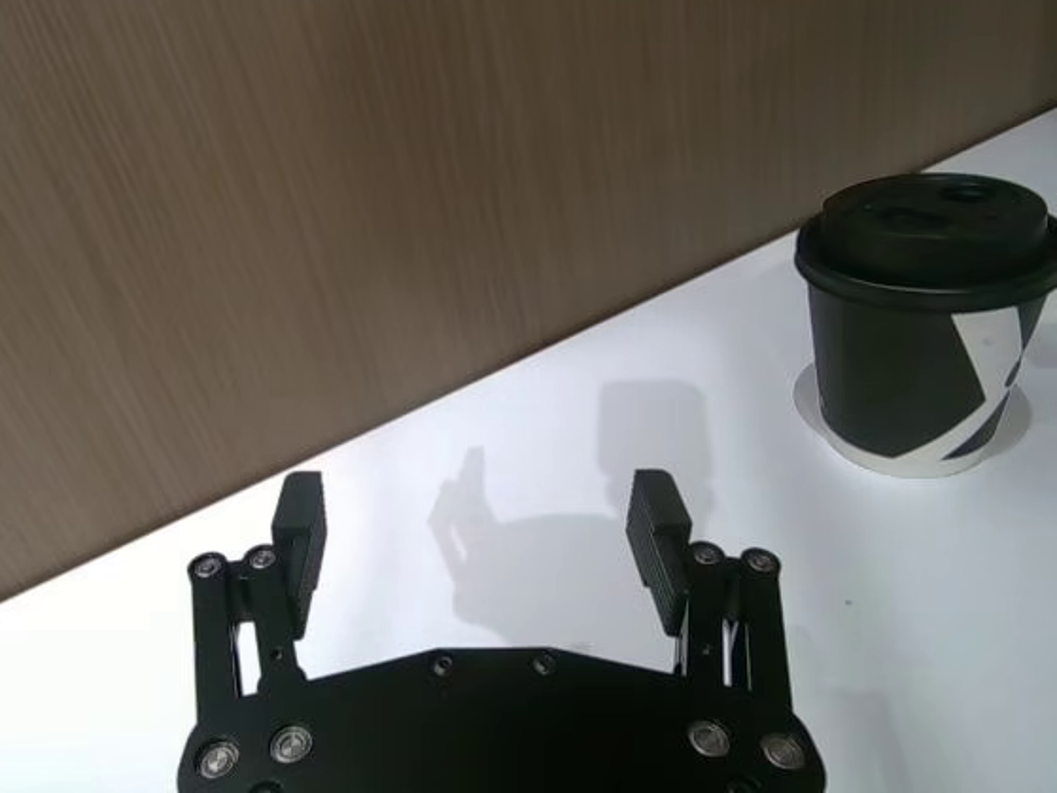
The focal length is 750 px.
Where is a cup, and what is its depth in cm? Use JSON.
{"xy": [925, 328], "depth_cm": 25.6}
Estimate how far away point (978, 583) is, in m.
0.250
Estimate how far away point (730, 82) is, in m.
0.440
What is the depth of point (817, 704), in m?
0.225
